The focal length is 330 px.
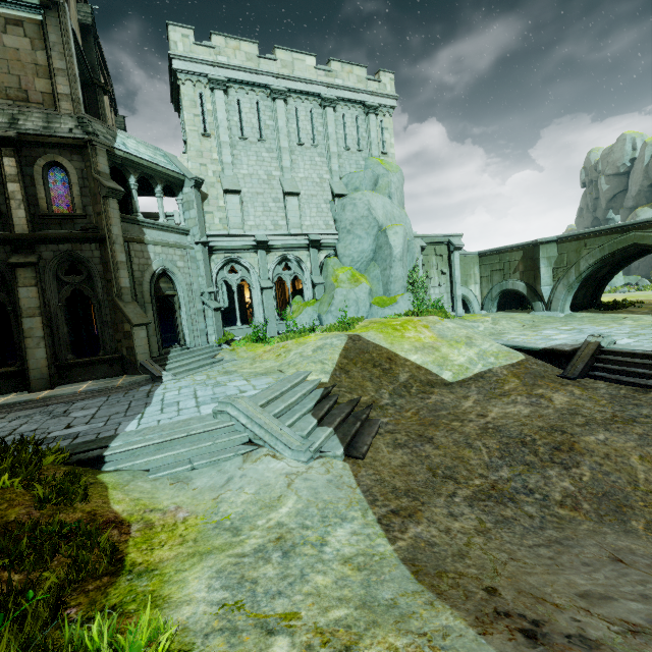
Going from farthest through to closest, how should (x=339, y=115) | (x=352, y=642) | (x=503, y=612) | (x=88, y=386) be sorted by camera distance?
(x=339, y=115), (x=88, y=386), (x=503, y=612), (x=352, y=642)

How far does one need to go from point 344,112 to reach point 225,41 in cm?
759

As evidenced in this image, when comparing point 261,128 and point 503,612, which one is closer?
point 503,612

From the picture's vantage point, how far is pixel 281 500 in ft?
18.6

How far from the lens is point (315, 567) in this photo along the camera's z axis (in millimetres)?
3900

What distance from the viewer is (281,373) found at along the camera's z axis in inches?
472

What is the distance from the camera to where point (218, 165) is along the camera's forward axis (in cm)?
1789

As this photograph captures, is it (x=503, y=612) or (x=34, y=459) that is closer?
(x=503, y=612)

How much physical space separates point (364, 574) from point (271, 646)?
142 cm

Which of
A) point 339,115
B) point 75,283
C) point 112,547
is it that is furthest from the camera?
point 339,115

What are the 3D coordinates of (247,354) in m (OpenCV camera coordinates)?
(-3.91, 1.39, 16.14)

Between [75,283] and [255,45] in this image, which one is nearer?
[75,283]

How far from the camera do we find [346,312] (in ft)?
56.9

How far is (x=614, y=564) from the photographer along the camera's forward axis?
13.7 feet

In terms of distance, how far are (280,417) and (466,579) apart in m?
5.39

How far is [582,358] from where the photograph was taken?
11188 mm

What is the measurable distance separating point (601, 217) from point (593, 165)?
28.6 ft

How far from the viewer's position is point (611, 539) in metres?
4.78

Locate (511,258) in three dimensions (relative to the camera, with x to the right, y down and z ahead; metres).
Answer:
(13.23, -4.82, 23.20)

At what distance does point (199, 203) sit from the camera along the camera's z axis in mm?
16875

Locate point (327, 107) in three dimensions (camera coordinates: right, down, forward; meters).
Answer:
(0.09, -13.50, 20.14)

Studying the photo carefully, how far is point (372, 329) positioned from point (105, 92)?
18.7 metres

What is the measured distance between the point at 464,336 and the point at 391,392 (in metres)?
5.71
